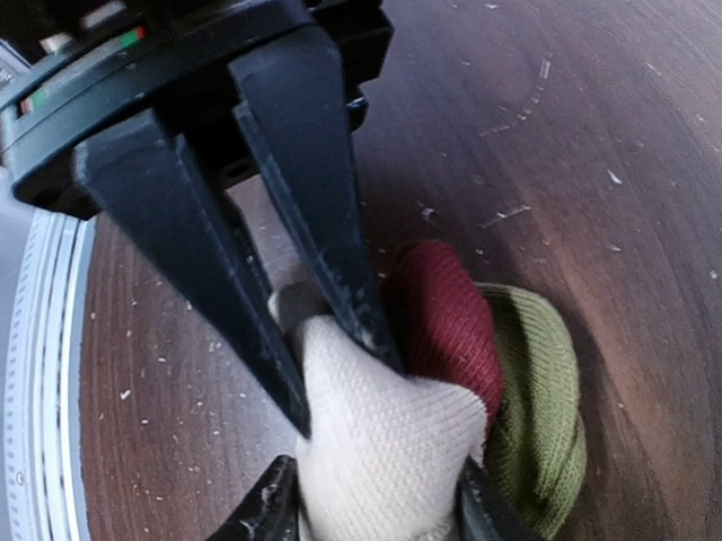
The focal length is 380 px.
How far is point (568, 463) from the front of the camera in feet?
0.269

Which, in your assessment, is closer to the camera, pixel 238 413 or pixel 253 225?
pixel 238 413

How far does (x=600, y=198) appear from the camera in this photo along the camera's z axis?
0.368ft

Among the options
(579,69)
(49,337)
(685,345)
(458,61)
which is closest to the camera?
(685,345)

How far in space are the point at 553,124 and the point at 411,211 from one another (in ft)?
0.216

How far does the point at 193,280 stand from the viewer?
0.065 metres

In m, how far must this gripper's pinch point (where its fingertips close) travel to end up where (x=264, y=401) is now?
0.055

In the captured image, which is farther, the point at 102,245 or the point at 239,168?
the point at 102,245

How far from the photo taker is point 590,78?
0.421ft

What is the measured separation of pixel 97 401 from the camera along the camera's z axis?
0.166 m

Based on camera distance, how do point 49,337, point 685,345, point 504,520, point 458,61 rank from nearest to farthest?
point 504,520 < point 685,345 < point 458,61 < point 49,337

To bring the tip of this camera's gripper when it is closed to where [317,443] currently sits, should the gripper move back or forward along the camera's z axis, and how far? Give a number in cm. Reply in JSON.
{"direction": "back", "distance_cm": 2.0}

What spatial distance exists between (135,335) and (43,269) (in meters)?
0.169

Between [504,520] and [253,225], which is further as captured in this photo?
[253,225]

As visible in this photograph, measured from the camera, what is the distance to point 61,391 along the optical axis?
182 mm

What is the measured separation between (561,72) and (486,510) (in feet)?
0.526

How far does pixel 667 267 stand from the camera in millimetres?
96

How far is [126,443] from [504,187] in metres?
0.202

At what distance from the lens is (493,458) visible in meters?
0.093

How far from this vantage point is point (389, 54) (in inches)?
6.79

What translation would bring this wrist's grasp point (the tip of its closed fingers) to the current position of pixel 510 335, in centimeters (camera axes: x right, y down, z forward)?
(4.0, -3.5, 1.2)

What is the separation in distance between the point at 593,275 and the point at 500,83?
0.293 feet

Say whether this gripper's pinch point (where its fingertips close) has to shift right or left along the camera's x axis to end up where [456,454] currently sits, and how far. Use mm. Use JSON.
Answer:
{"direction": "right", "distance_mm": 17}

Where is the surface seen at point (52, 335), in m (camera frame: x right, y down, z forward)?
(-0.220, 0.047, 0.204)

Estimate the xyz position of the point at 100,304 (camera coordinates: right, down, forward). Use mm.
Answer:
(-157, 22, 190)

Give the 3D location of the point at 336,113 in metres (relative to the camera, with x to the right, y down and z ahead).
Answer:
(-0.005, -0.027, 0.064)

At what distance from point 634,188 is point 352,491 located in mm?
126
